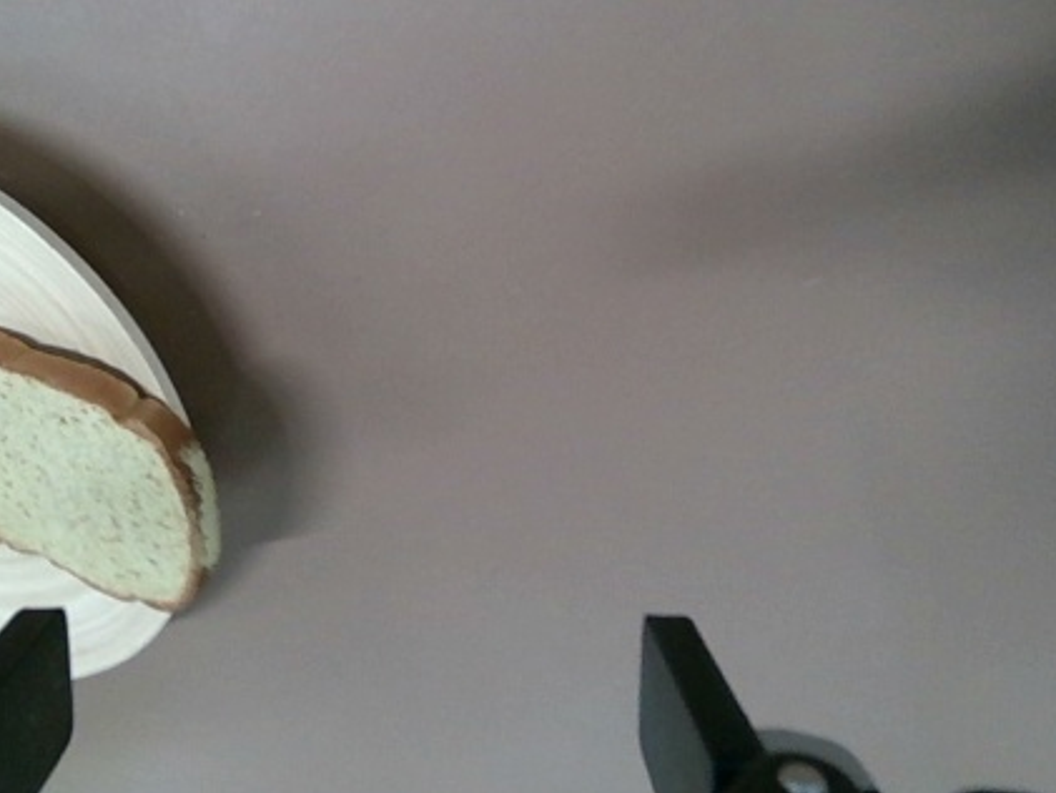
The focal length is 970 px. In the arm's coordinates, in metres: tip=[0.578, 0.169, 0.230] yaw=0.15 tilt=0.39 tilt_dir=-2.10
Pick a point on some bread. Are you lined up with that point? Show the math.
Bread: pixel (86, 483)
Going straight down, the gripper lands at: (542, 204)
Offset right in the image ≈ -0.187 m
Offset up in the image ≈ -0.126 m
Image right, in the arm's axes = (cos(yaw), sin(yaw)) = (cos(0.15), sin(0.15)) = (0.989, 0.149)
Image up, in the arm's axes = (-sin(yaw), cos(yaw)) = (-0.149, 0.989)
Move = offset right * image right + offset up * image up = -0.187 * (0.989, 0.149) + (-0.126) * (-0.149, 0.989) = (-0.166, -0.152) m
New position = tip + move = (0.578, 0.169) + (-0.166, -0.152) = (0.412, 0.017) m
Distance to move = sqrt((-0.166)^2 + (-0.152)^2) = 0.225 m
Lined up (within 0.02 m)? 0.225 >= 0.02, so no
